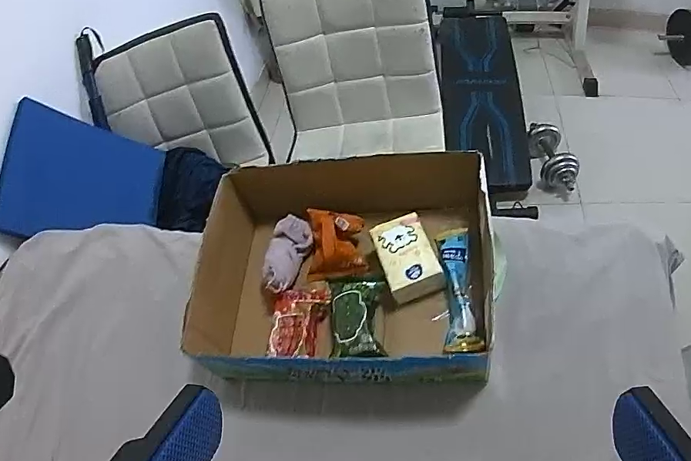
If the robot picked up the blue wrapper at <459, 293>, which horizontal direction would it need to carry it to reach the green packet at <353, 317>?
left

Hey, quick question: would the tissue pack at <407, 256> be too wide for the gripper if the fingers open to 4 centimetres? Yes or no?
yes

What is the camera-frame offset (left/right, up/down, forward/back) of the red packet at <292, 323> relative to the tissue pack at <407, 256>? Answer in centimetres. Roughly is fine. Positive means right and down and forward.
-14, 8, -1

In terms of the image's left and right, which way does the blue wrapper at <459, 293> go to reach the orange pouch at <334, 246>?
left

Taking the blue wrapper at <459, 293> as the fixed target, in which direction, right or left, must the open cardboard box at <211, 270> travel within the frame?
right

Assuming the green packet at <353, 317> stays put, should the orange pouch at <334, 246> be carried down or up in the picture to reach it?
down

